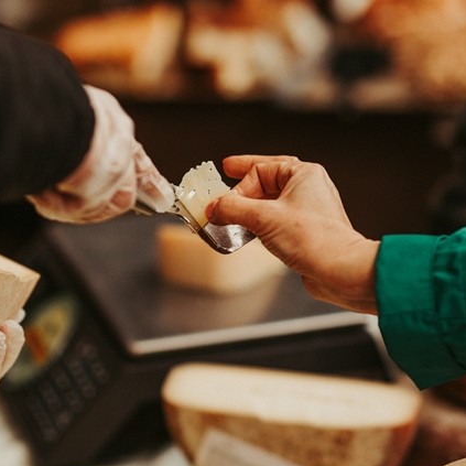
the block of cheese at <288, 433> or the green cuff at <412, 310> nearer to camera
It looks like the green cuff is nearer.

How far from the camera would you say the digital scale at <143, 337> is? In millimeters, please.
1397 millimeters from the camera.

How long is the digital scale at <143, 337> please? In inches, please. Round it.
15 inches, roughly.

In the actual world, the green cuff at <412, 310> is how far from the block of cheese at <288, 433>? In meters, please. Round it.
It comes to 0.33 meters.

